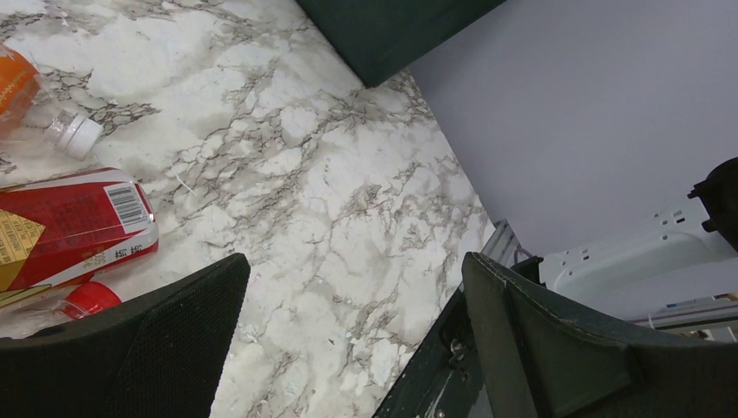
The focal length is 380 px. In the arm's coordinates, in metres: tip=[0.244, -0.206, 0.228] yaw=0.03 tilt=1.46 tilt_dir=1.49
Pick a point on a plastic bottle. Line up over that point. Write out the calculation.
Plastic bottle: at (77, 134)
Where the gripper would land: (160, 346)
Error right in the picture: about -0.101 m
Error up in the picture: about 0.118 m
Picture right, in the arm's axes = (cos(yaw), sin(yaw)) = (cos(0.03), sin(0.03)) = (1.000, 0.030)
Picture up, in the arm's axes = (-sin(yaw), cos(yaw)) = (-0.030, 1.000)
Move = error right * picture right + error up * picture up = -0.101 * (1.000, 0.030) + 0.118 * (-0.030, 1.000) = (-0.105, 0.115) m
New position = tip + move = (0.244, -0.206) + (-0.105, 0.115) = (0.139, -0.091) m
Length of the move = sqrt((-0.105)^2 + 0.115^2) = 0.156 m
Lined up to begin with (within 0.02 m)? 0.156 >= 0.02, so no
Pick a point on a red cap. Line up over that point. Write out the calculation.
Red cap: at (90, 298)
Where the gripper would land: (160, 346)
Error right in the picture: about -0.059 m
Error up in the picture: about 0.014 m
Picture right, in the arm's axes = (cos(yaw), sin(yaw)) = (cos(0.03), sin(0.03)) = (1.000, 0.030)
Picture up, in the arm's axes = (-sin(yaw), cos(yaw)) = (-0.030, 1.000)
Move = error right * picture right + error up * picture up = -0.059 * (1.000, 0.030) + 0.014 * (-0.030, 1.000) = (-0.059, 0.012) m
New position = tip + move = (0.244, -0.206) + (-0.059, 0.012) = (0.185, -0.194) m
Length of the move = sqrt((-0.059)^2 + 0.012^2) = 0.060 m
Lined up to begin with (within 0.02 m)? 0.060 >= 0.02, so no
